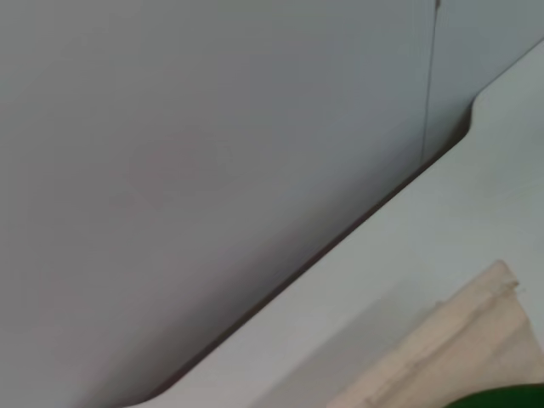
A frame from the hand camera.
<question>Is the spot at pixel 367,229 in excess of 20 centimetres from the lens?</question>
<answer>Yes.</answer>
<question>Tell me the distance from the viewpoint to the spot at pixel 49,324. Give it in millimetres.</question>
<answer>~264 millimetres.</answer>
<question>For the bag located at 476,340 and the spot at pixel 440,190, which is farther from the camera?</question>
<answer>The spot at pixel 440,190.</answer>
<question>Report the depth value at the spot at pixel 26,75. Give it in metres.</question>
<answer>~0.189 metres.</answer>
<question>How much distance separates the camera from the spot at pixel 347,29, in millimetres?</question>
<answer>~295 millimetres.</answer>
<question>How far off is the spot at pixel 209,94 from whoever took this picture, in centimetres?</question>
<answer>~25.2 centimetres.</answer>
